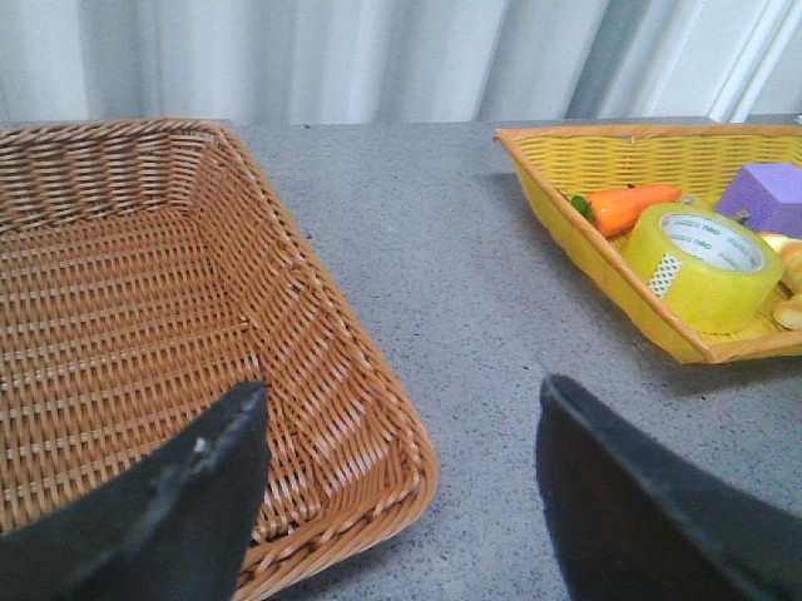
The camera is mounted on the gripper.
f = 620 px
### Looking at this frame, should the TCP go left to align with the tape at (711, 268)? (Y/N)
N

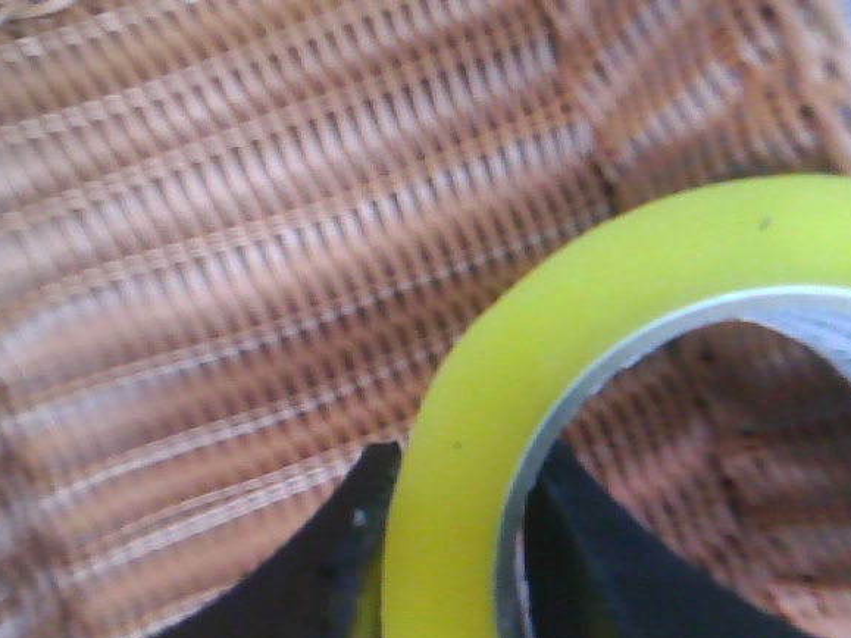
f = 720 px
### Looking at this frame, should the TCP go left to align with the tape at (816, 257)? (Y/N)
N

